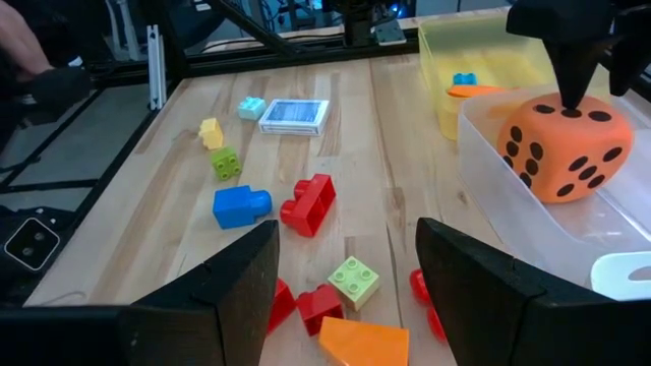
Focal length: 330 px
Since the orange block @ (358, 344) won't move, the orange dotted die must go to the left in the image to meet it.
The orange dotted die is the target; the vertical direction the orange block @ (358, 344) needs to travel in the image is up.
